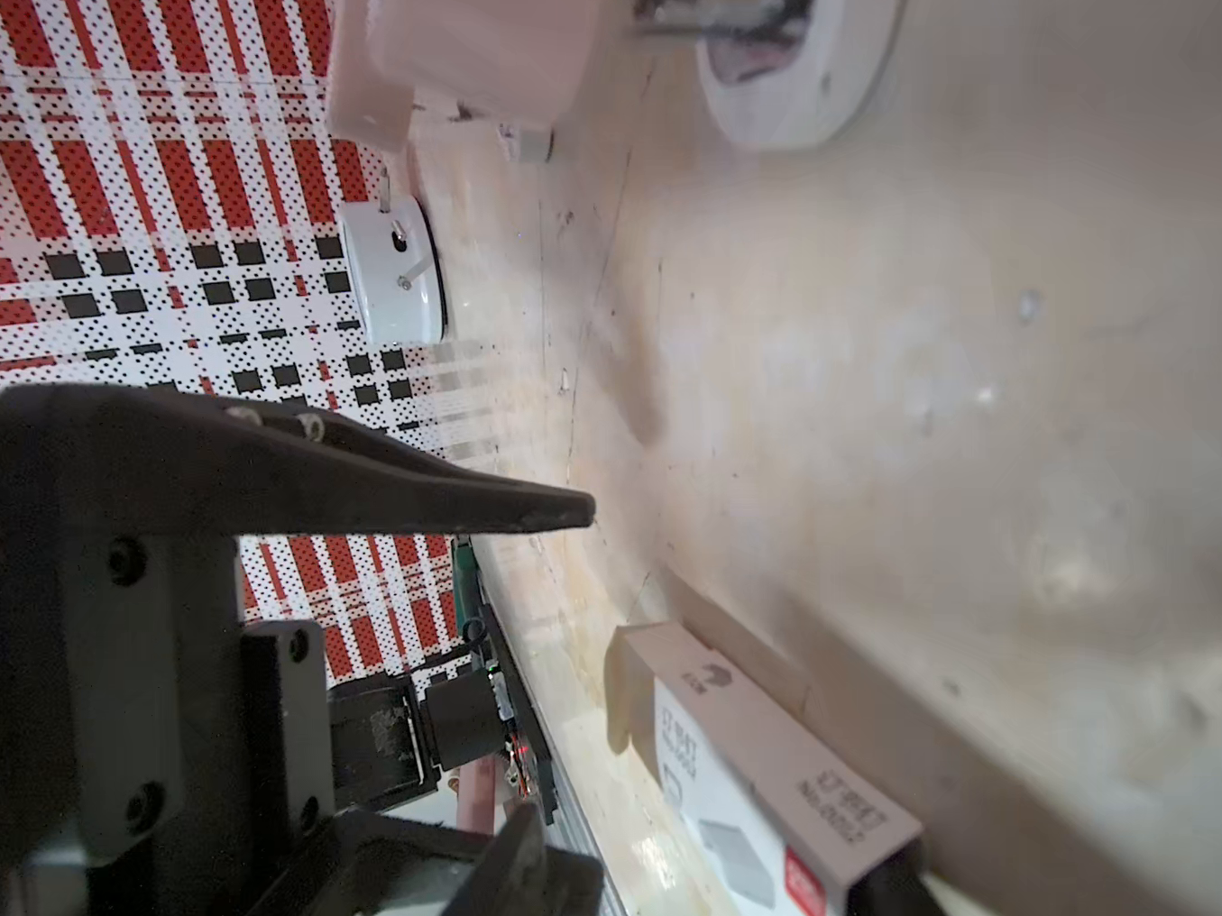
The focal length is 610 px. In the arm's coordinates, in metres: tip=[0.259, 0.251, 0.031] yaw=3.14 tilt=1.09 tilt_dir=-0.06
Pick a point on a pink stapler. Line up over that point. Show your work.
Pink stapler: pixel (463, 53)
Spot straight below the gripper: (732, 816)
Error right in the picture ~ -0.002 m
Error up in the picture ~ 0.095 m
Picture right, in the arm's axes = (cos(yaw), sin(yaw)) = (cos(3.14), sin(3.14)) = (-1.000, 0.002)
Picture up, in the arm's axes = (-sin(yaw), cos(yaw)) = (-0.002, -1.000)
Move = error right * picture right + error up * picture up = -0.002 * (-1.000, 0.002) + 0.095 * (-0.002, -1.000) = (0.002, -0.095) m
Target = tip + move = (0.259, 0.251) + (0.002, -0.095) = (0.261, 0.156) m
Distance to move = sqrt(0.002**2 + (-0.095)**2) = 0.095 m
Lined up already (within 0.02 m)? 0.095 >= 0.02, so no
